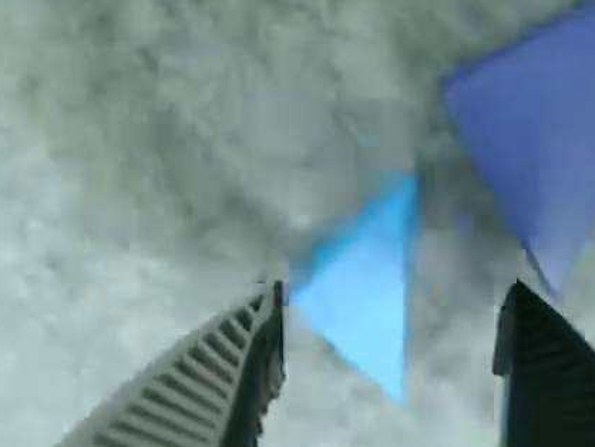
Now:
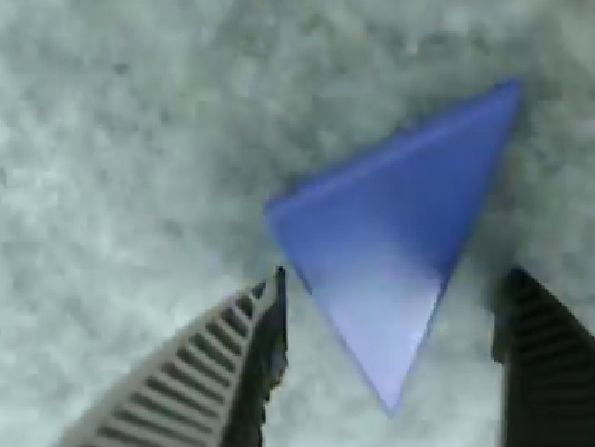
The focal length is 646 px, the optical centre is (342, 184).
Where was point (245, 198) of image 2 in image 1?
[412, 81]
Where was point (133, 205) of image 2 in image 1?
[298, 92]
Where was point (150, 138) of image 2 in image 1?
[320, 17]
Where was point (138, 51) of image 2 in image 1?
out of view
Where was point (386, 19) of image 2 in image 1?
out of view
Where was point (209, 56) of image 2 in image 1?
out of view
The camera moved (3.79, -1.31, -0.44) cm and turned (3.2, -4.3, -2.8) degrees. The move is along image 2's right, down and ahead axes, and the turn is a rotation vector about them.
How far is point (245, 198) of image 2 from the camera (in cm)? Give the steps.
Same point in image 1: (412, 81)
Lens distortion: small
Without the rotation = (412, 81) rotated by (-3.2, 4.3, 2.8) degrees = (465, 121)
Shift in x = 465 - 245 = 220 px
Pixels from centre = 465 - 342 = 123 px
Depth = (focal length * move right - pixels from centre * move ahead) / shift = (646 * 3.79 - 123 * (-0.44)) / 220 = (2448.34 - (-54.12)) / 220 = 2502.46 / 220 = 11.4 cm
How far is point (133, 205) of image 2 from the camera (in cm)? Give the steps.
Same point in image 1: (298, 92)
Lens distortion: small
Without the rotation = (298, 92) rotated by (-3.2, 4.3, 2.8) degrees = (350, 128)
Shift in x = 350 - 133 = 217 px
Pixels from centre = 350 - 342 = 8 px
Depth = (focal length * move right - pixels from centre * move ahead) / shift = (646 * 3.79 - 8 * (-0.44)) / 217 = (2448.34 - (-3.52)) / 217 = 2451.86 / 217 = 11.3 cm
